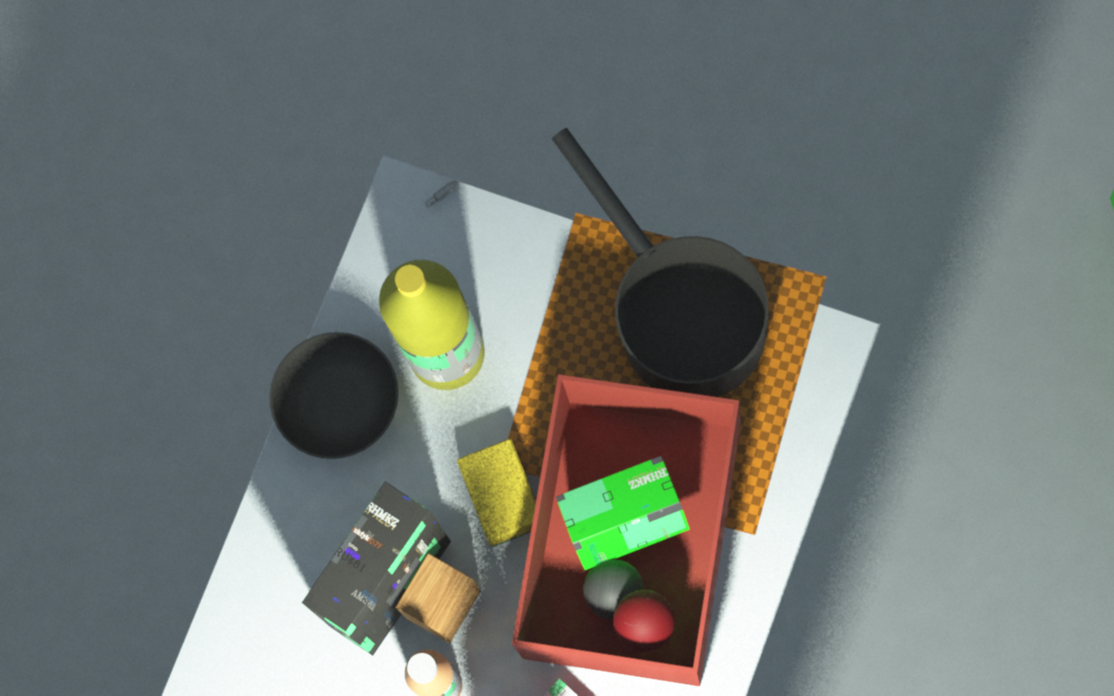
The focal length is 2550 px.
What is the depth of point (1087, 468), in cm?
370.5
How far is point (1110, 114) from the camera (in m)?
3.836
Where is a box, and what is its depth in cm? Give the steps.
Location: (622, 512)
Edge pixels: (569, 533), (676, 492)
Span in the image = √((676 − 569)² + (533 − 492)²) = 115 px
Real span ≈ 12.3 cm
Depth = focal length × real span / span in the image = 2550 × 12.3 / 115 = 272.7 cm
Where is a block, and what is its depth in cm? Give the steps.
Location: (439, 598)
Edge pixels: (422, 626), (455, 570)
Span in the image = √((455 − 422)² + (626 − 570)²) = 65 px
Real span ≈ 7.2 cm
Depth = focal length × real span / span in the image = 2550 × 7.2 / 65 = 282.5 cm
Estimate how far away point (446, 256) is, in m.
2.965
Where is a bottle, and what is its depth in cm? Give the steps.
Location: (432, 324)
Edge pixels: (396, 341), (468, 309)
Span in the image = √((468 − 396)² + (341 − 309)²) = 79 px
Real span ≈ 8.5 cm
Depth = focal length × real span / span in the image = 2550 × 8.5 / 79 = 274.4 cm
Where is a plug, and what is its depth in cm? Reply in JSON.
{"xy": [442, 193], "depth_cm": 297.3}
